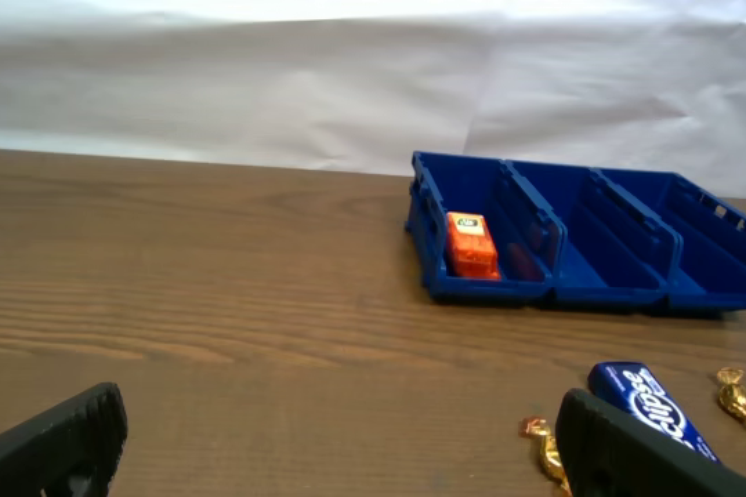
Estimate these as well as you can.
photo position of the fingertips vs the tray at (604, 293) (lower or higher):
Lower
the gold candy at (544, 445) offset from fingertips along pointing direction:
5.1 inches
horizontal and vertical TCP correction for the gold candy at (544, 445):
Right 4.9 inches, then down 6.2 inches
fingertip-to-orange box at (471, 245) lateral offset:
Right 4.1 inches
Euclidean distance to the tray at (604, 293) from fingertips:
14.5 inches
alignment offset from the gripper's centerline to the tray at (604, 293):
Right 8.5 inches, then down 5.1 inches
